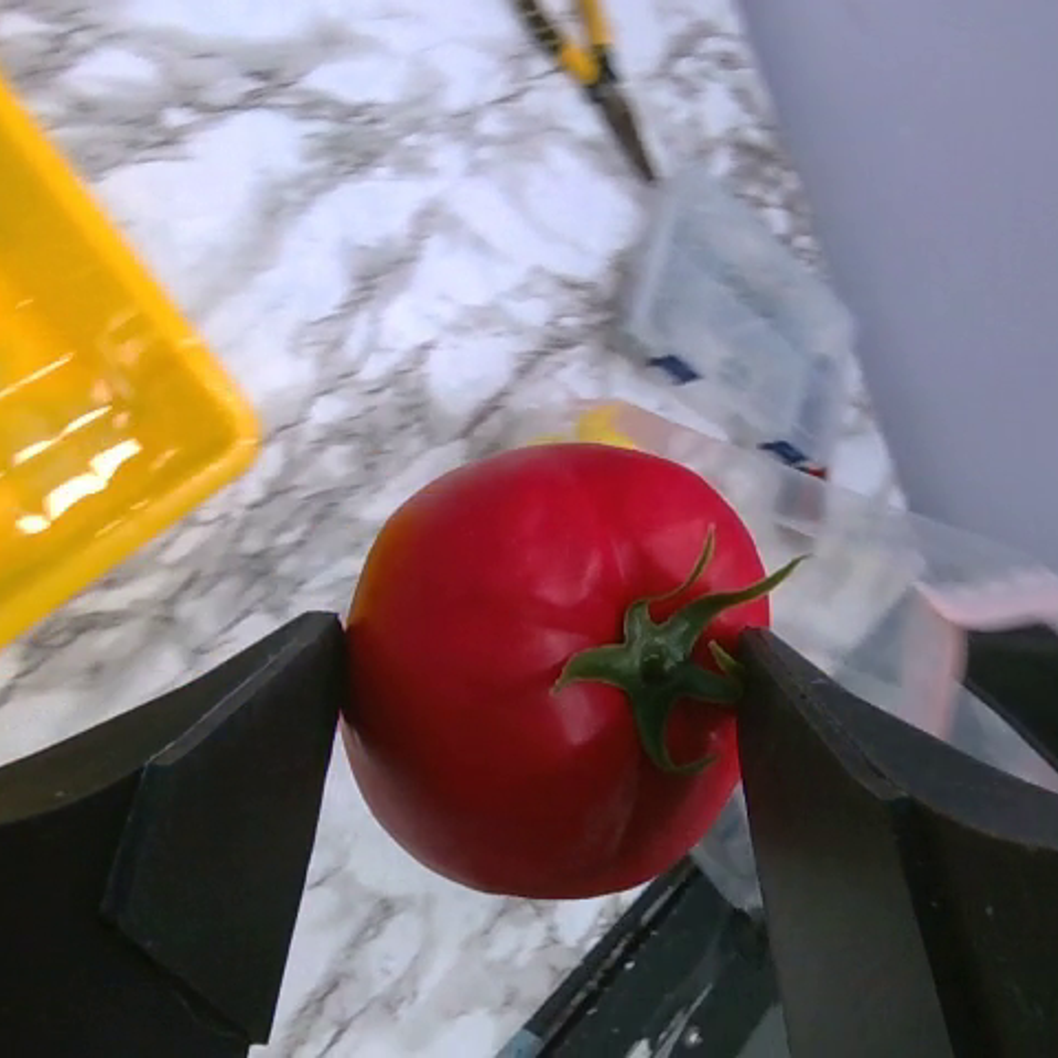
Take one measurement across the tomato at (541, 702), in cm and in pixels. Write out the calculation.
Physical size ≈ 7.6 cm
Opposite edges: (493, 891), (606, 449)
Size in pixels = √((606 − 493)² + (891 − 449)²) = 456 px
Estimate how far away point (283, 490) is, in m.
0.411
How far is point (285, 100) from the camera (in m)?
0.427
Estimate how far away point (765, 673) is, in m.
0.118
